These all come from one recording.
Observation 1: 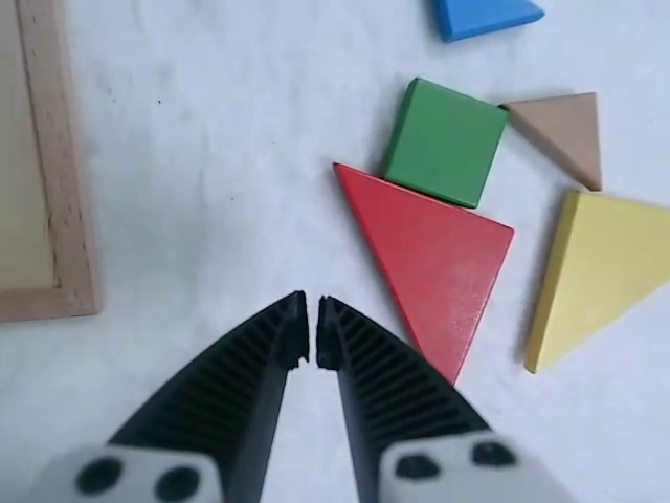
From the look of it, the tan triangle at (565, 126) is 7 in from the camera.
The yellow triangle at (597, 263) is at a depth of 7 in.
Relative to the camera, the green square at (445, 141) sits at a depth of 6 in.
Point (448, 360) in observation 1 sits 7 in from the camera.
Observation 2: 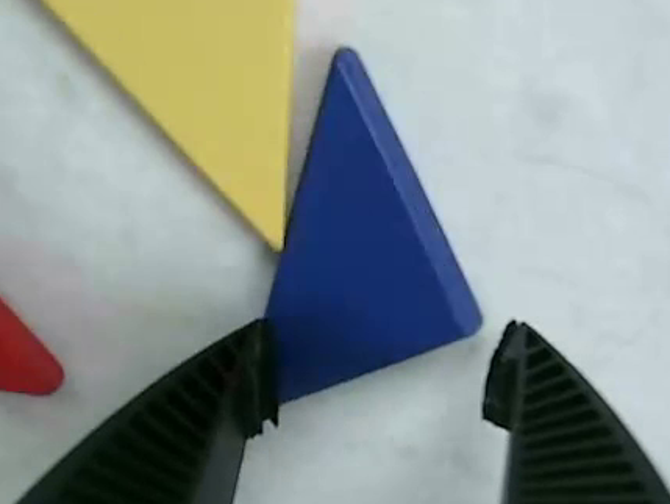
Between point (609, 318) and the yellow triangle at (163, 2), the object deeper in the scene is point (609, 318).
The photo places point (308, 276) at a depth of 5 in.
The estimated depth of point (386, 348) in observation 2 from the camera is 5 in.
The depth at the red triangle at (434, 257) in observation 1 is 6 in.
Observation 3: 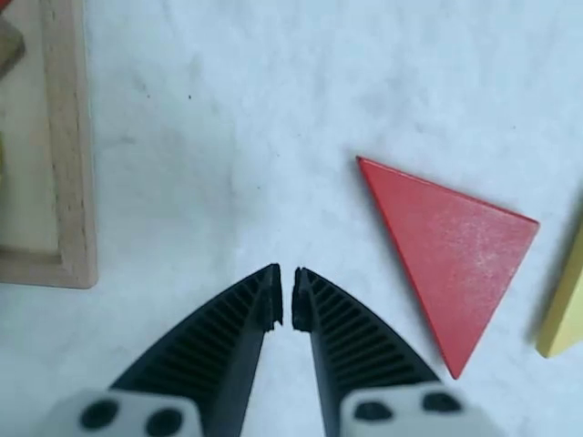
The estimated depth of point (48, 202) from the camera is 6 in.
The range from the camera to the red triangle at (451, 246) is 6 in.
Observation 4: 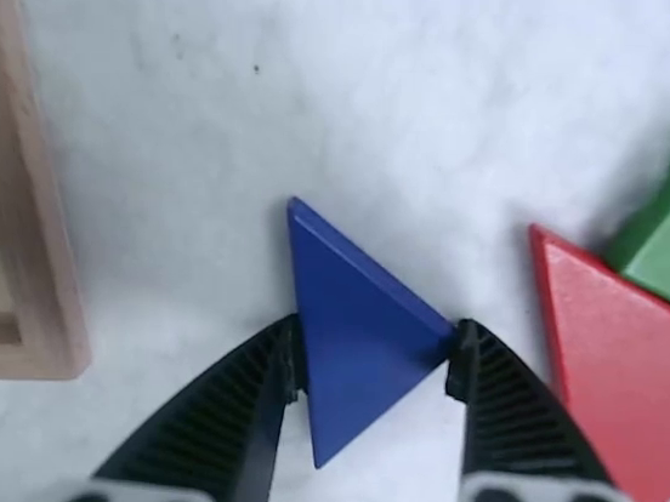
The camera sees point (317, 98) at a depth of 4 in.
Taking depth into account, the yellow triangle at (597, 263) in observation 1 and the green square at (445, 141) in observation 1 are 3 in apart.
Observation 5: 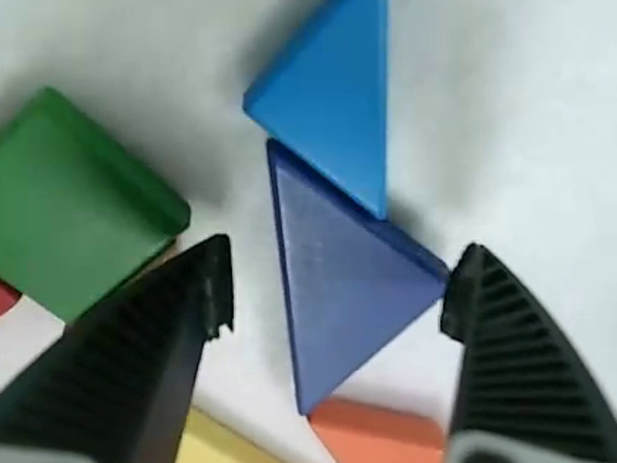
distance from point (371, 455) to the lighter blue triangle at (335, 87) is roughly 4 in
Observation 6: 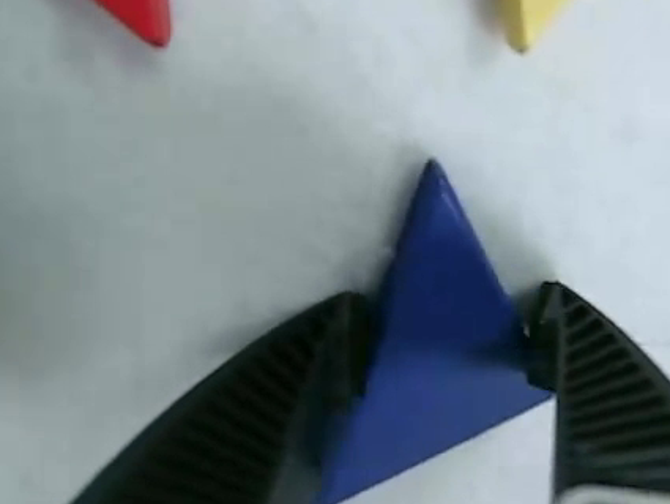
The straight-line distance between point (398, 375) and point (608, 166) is 2 in.
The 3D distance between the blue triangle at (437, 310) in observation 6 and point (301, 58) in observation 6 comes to 2 in.
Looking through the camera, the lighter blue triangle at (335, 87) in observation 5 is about 4 in away.
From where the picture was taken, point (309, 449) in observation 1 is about 7 in away.
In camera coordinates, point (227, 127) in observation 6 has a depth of 4 in.
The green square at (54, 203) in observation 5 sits 5 in from the camera.
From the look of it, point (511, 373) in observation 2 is 4 in from the camera.
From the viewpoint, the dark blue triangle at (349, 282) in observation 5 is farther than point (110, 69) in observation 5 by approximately 1 in.
